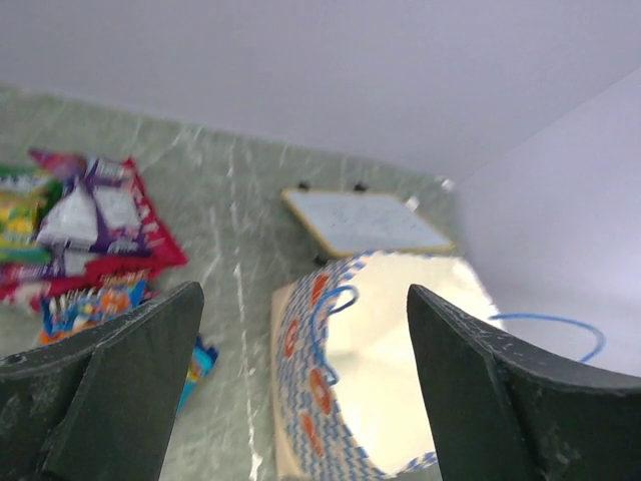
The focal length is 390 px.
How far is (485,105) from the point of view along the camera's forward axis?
807 millimetres

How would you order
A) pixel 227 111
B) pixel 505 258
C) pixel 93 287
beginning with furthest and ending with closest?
pixel 505 258 → pixel 227 111 → pixel 93 287

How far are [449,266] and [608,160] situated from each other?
1.683ft

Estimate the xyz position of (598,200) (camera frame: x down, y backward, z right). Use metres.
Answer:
(-0.086, -0.787, 0.566)

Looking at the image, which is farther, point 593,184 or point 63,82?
point 593,184

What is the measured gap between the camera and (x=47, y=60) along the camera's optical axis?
0.565 meters

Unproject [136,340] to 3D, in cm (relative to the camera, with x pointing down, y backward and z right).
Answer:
(2.4, -9.8, -4.6)

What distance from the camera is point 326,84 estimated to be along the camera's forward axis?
0.695 m

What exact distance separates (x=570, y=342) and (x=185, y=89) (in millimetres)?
896

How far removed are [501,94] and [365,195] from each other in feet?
1.112

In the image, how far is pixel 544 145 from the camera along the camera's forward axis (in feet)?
2.909

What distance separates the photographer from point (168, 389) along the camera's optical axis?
119 mm

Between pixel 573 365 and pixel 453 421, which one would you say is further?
pixel 453 421

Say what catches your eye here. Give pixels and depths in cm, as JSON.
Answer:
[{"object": "board", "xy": [361, 220], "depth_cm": 72.3}]

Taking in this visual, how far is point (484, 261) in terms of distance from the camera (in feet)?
3.282

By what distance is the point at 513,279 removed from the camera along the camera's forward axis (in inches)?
36.66

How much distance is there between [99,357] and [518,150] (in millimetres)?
1036

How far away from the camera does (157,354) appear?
0.364 feet
